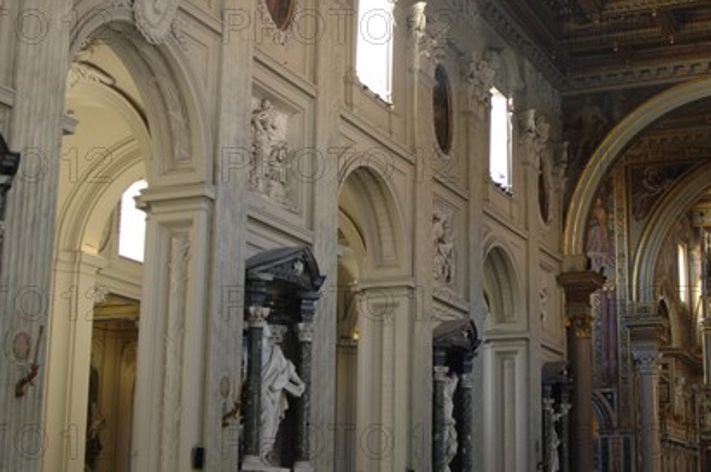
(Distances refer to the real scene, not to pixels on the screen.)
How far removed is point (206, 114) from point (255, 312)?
7.90ft

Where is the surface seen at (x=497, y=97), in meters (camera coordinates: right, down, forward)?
(2.81, -2.74, 25.67)

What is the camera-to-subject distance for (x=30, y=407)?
38.3ft

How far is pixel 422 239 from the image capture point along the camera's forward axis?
2083cm

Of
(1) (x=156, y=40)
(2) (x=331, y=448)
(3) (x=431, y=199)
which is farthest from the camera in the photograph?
(3) (x=431, y=199)

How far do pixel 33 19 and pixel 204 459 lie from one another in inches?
207

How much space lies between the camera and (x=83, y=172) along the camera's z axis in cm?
2064

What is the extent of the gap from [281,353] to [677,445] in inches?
1010

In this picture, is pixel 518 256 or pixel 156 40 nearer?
pixel 156 40

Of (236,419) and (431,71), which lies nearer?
(236,419)

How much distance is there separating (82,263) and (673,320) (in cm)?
2333

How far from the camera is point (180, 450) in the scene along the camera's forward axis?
14.6 metres

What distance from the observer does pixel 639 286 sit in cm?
3499

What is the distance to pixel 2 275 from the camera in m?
11.5

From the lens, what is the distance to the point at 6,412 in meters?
11.4

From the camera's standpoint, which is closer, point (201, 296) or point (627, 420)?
point (201, 296)

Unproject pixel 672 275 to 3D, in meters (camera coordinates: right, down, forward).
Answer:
(9.53, 1.20, 39.00)

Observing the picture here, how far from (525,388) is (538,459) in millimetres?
1415

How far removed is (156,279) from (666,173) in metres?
22.2

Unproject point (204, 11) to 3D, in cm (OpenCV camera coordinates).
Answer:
(-176, -264, 1528)

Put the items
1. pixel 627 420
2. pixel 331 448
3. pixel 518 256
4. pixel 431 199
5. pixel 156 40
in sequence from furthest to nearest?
pixel 627 420, pixel 518 256, pixel 431 199, pixel 331 448, pixel 156 40

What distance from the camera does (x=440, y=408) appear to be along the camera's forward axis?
20.8 m

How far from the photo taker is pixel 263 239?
53.1 feet
